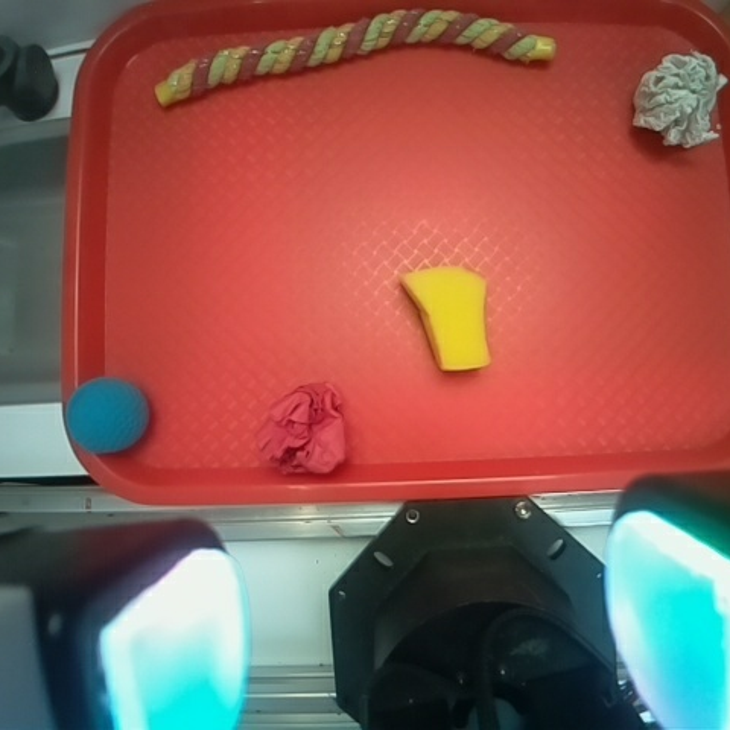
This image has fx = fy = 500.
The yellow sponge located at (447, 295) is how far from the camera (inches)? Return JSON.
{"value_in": 10.9}
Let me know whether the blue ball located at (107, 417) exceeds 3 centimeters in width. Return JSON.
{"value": true}
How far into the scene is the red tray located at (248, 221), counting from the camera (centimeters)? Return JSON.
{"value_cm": 29.2}
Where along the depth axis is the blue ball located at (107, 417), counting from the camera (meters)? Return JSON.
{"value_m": 0.257}
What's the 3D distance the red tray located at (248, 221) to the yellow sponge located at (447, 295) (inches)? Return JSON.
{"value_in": 5.0}
